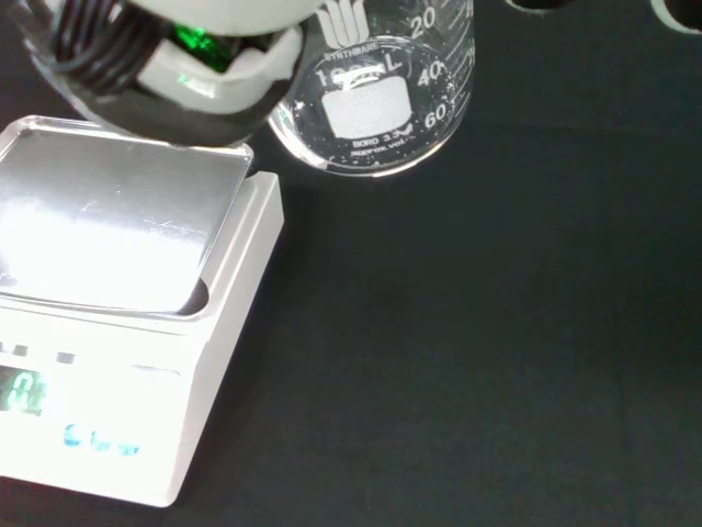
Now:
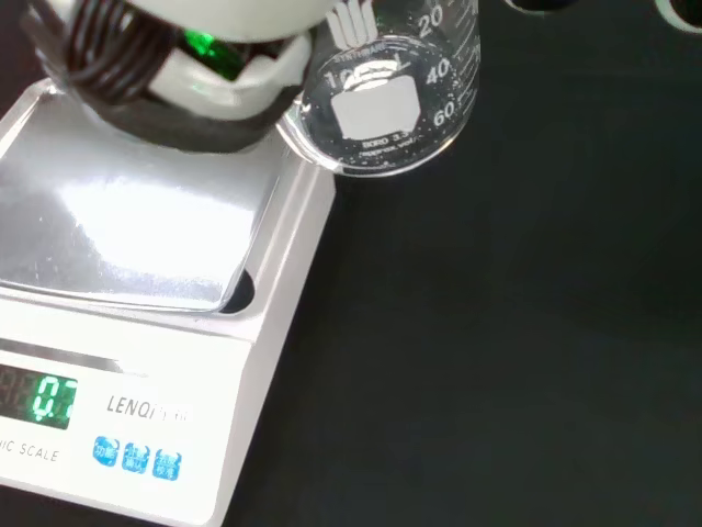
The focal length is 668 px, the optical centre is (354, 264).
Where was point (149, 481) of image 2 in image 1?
[112, 461]
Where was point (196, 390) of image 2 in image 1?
[155, 382]
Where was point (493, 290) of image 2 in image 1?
[420, 301]
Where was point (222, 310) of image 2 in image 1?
[179, 313]
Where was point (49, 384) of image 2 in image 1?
[24, 380]
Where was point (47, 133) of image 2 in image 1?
[26, 164]
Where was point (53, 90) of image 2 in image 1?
[33, 126]
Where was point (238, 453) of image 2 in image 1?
[191, 440]
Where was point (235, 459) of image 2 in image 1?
[188, 445]
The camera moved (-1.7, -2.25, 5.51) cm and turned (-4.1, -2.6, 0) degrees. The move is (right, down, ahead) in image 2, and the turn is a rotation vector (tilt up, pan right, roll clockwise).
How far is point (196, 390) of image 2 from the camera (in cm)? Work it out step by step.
In image 1: (155, 382)
Lens distortion: small
Without the rotation = (155, 382) rotated by (4.1, 2.6, 0) degrees = (189, 332)
Parallax in y = 332 - 390 = -58 px
Pixels from centre = 332 - 264 = 68 px
Depth = (focal length × move down - pixels from centre × move ahead) / parallax = (668 × (-2.25) - 68 × 5.51) / (-58) = (-1503 - 374.68) / (-58) = -1877.68 / (-58) = 32.4 cm
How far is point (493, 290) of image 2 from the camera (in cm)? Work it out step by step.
In image 1: (420, 301)
Lens distortion: small
Without the rotation = (420, 301) rotated by (4.1, 2.6, 0) degrees = (451, 253)
Parallax in x = 451 - 493 = -42 px
Pixels from centre = 451 - 354 = 97 px
Depth = (focal length × move right - pixels from centre × move ahead) / parallax = (668 × (-1.7) - 97 × 5.51) / (-42) = (-1135.6 - 534.47) / (-42) = -1670.07 / (-42) = 39.8 cm
